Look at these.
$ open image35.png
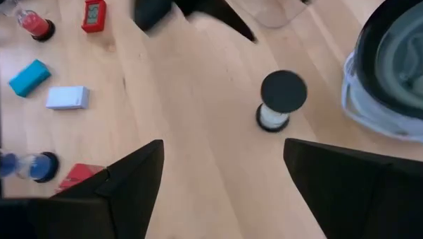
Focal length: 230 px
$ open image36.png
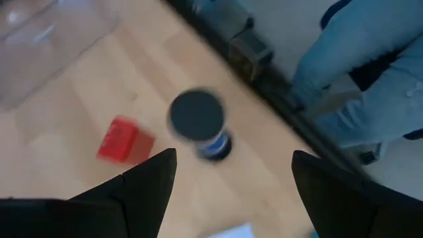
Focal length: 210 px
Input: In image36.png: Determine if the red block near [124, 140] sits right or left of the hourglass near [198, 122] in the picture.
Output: left
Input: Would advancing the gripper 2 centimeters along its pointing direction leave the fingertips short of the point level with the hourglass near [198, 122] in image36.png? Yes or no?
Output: yes
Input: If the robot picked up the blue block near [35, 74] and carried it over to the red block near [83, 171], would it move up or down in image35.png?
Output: down
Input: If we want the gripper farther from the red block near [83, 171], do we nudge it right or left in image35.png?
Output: right
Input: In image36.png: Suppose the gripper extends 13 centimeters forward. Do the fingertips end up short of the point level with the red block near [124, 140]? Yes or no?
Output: no
